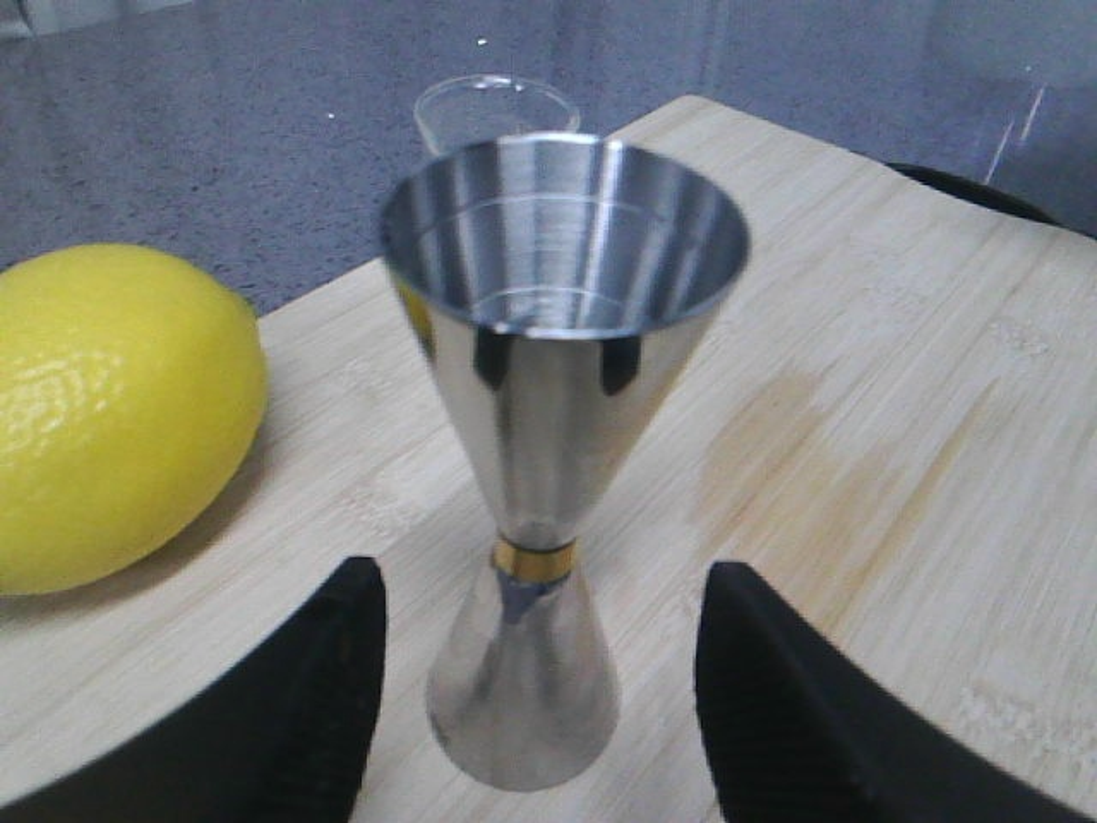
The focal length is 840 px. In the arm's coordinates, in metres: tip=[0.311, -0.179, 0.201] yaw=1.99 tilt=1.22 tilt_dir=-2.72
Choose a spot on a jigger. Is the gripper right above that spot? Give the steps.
Jigger: pixel (561, 264)
Spot straight below the gripper: (546, 617)
Error right in the picture: about 0.001 m
Error up in the picture: about 0.036 m
Picture right, in the arm's axes = (cos(yaw), sin(yaw)) = (cos(1.99), sin(1.99)) = (-0.407, 0.913)
Picture up, in the arm's axes = (-sin(yaw), cos(yaw)) = (-0.913, -0.407)
Move = error right * picture right + error up * picture up = 0.001 * (-0.407, 0.913) + 0.036 * (-0.913, -0.407) = (-0.033, -0.014) m
Target = tip + move = (0.311, -0.179) + (-0.033, -0.014) = (0.278, -0.193) m
Length of the move = sqrt((-0.033)^2 + (-0.014)^2) = 0.036 m
Lined up (within 0.02 m)? 0.036 >= 0.02, so no
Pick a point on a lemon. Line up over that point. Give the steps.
Lemon: pixel (134, 369)
Spot straight below the gripper: (546, 617)
Error right in the picture: about -0.083 m
Error up in the picture: about 0.064 m
Picture right, in the arm's axes = (cos(yaw), sin(yaw)) = (cos(1.99), sin(1.99)) = (-0.407, 0.913)
Picture up, in the arm's axes = (-sin(yaw), cos(yaw)) = (-0.913, -0.407)
Move = error right * picture right + error up * picture up = -0.083 * (-0.407, 0.913) + 0.064 * (-0.913, -0.407) = (-0.025, -0.102) m
Target = tip + move = (0.311, -0.179) + (-0.025, -0.102) = (0.286, -0.281) m
Length of the move = sqrt((-0.025)^2 + (-0.102)^2) = 0.105 m
Lined up before moving (within 0.02 m)? 0.105 >= 0.02, so no
